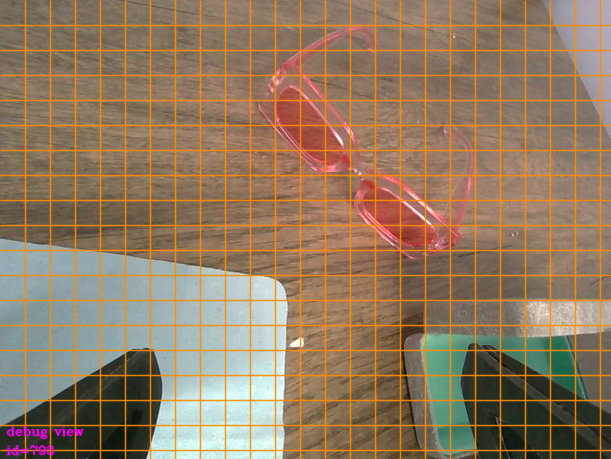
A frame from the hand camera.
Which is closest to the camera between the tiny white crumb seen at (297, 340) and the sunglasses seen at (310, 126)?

the tiny white crumb

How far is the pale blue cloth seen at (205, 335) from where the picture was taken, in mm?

around 173 mm

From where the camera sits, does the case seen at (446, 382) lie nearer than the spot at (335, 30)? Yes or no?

yes

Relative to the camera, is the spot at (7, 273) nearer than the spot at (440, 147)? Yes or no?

yes

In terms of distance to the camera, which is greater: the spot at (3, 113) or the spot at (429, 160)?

the spot at (429, 160)

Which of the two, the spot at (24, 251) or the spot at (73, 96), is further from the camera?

the spot at (73, 96)

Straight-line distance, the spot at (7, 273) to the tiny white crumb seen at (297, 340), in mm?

around 129 mm

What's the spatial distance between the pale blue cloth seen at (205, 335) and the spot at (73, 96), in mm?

around 132 mm

